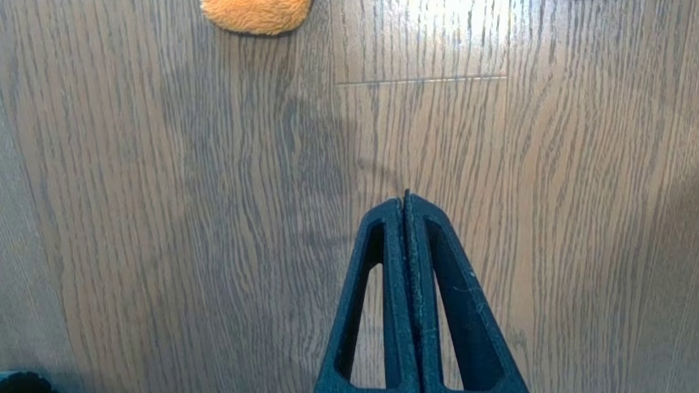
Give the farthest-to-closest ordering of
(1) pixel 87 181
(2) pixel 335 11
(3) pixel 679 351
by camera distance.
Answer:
1. (3) pixel 679 351
2. (1) pixel 87 181
3. (2) pixel 335 11

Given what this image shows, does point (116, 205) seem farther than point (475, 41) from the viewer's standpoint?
Yes

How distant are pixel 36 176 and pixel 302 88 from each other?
0.224 meters

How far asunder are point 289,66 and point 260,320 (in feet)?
0.705

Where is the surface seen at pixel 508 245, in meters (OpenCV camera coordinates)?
(0.131, 0.040, 0.452)

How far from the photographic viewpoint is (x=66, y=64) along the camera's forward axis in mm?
412

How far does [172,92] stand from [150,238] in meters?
0.122

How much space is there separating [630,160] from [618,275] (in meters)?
0.101

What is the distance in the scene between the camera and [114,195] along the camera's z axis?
44.1cm

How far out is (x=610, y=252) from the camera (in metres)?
0.454

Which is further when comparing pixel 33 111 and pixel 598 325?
pixel 598 325

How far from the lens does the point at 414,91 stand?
0.417 m

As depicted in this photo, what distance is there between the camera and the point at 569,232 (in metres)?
0.449

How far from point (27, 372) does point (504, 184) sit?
1.498 feet

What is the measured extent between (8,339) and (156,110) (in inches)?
10.19

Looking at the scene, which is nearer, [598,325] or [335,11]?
[335,11]

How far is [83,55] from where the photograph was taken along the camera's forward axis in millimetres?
410

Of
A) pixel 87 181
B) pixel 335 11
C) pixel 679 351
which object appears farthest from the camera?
pixel 679 351

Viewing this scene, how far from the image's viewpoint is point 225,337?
478 millimetres

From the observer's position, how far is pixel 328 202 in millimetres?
441

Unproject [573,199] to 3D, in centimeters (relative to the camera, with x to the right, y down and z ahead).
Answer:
(18.0, 0.2, 44.1)

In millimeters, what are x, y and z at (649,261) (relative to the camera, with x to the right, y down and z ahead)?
(254, 54, 455)

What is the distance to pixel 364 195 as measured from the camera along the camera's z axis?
44.0cm
